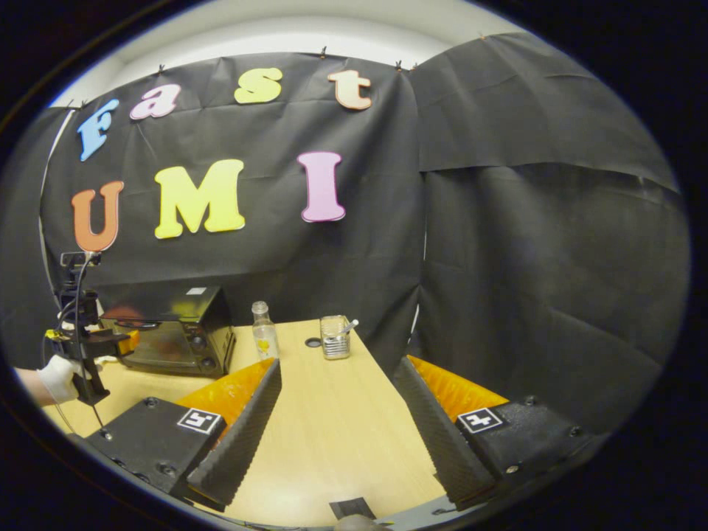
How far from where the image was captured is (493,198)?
0.633 meters

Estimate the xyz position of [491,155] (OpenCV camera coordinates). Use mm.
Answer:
(452, -400, 593)

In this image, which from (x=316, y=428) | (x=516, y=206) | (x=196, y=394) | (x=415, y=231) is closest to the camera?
(x=196, y=394)

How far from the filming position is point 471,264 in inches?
30.11

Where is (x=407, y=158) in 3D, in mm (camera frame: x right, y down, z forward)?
(237, -517, 906)

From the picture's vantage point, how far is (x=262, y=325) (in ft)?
1.713

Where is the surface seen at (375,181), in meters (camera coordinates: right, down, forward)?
(0.091, -0.381, 0.888)

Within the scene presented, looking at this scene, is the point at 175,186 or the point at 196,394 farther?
the point at 175,186

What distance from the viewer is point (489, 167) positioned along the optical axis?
0.616 m

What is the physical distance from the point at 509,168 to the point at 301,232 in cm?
74.9

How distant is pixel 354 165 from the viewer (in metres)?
0.827

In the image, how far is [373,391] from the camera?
0.446 m

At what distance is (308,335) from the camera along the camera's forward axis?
68.8cm

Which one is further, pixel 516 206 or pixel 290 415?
pixel 516 206

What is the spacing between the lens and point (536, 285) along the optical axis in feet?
1.721

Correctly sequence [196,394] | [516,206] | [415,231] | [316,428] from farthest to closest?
[415,231]
[516,206]
[316,428]
[196,394]

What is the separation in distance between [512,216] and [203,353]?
908 millimetres

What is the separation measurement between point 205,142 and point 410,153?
32.78 inches

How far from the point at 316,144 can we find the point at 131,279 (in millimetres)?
925

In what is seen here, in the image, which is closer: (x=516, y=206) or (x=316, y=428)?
(x=316, y=428)

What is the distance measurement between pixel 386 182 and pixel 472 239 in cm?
42.2

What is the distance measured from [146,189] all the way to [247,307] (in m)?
0.670

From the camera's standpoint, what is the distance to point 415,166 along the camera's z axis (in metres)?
0.926
